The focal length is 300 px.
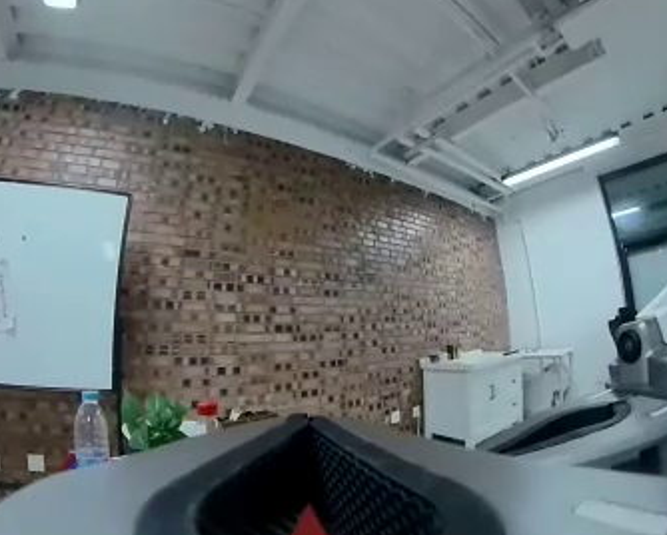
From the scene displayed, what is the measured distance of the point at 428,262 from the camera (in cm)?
282.8

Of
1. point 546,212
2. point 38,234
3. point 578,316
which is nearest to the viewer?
point 38,234

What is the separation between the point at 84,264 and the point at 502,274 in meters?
4.187

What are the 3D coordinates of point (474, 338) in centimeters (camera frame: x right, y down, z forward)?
(150.6, 74.8, 304.1)

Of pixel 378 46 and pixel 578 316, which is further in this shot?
pixel 578 316

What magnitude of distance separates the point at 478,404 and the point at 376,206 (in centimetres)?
182.2

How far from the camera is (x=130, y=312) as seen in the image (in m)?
1.389

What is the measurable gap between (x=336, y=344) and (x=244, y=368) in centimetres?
67.6

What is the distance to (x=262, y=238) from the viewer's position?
1919 millimetres

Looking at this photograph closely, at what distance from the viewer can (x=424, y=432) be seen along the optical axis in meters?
2.368

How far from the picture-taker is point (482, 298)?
3.278 m

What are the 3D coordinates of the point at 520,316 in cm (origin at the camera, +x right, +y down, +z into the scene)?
(235.1, 60.2, 347.9)

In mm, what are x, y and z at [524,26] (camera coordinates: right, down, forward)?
(1356, -1672, 1609)

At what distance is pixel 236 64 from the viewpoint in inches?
74.78

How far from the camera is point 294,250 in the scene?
2.033 meters

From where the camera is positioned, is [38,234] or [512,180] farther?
[512,180]

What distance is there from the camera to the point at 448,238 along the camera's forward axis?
10.200 ft

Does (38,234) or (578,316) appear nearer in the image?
(38,234)

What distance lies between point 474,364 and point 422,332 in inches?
20.81

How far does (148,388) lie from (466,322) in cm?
287.8

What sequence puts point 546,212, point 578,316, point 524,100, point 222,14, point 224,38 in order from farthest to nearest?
point 546,212 → point 578,316 → point 524,100 → point 224,38 → point 222,14

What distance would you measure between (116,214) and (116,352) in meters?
0.630

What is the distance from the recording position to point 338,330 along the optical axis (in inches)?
82.77
